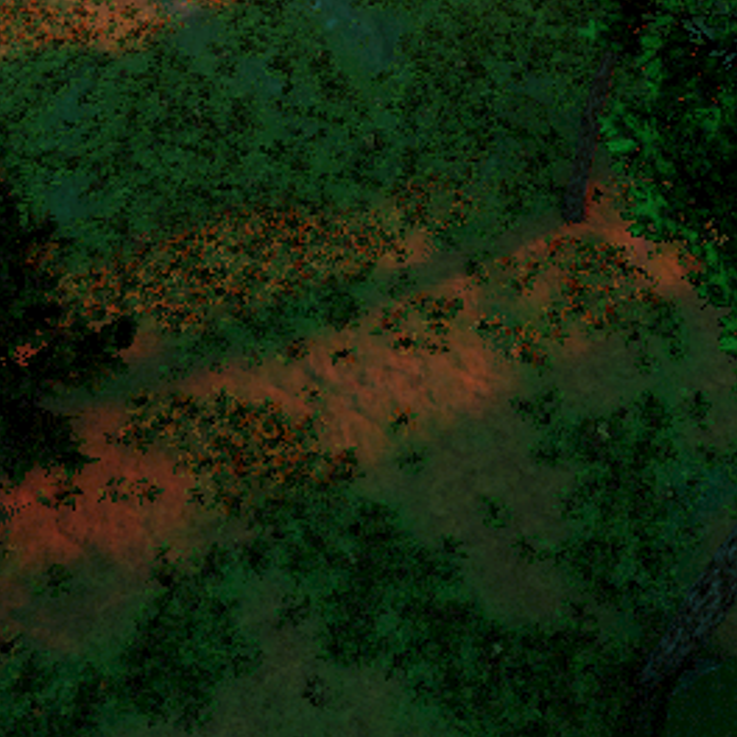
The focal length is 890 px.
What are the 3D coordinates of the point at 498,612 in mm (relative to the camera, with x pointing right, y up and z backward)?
(2982, -5138, -20925)

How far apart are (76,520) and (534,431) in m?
10.8

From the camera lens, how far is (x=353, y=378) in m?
24.6

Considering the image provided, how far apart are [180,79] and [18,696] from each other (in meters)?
18.8

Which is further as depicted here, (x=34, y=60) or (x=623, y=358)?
(x=34, y=60)

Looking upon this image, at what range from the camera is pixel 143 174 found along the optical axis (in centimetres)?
2763

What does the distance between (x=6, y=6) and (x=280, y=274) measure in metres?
13.4

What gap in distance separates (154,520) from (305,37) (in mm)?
17678

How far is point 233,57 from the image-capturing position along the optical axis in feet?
99.1

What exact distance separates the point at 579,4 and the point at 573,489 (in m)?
20.0

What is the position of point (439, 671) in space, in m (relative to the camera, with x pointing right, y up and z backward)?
(1.61, -5.98, -20.01)

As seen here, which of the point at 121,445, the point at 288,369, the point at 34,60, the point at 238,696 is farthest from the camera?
the point at 34,60

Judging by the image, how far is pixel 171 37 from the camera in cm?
3020

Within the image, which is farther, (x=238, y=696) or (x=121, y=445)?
(x=121, y=445)

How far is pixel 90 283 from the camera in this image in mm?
26033

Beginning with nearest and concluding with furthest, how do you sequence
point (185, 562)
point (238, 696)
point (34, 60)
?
point (238, 696), point (185, 562), point (34, 60)

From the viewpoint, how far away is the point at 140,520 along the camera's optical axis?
2167 cm

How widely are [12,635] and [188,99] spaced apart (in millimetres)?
16877

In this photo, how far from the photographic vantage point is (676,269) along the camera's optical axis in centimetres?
2667

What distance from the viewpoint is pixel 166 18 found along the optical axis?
30.6 m

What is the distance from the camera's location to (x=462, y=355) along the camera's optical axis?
24.9m

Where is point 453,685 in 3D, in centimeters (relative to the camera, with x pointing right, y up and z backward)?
(189, -621, -1986)

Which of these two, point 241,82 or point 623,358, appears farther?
point 241,82
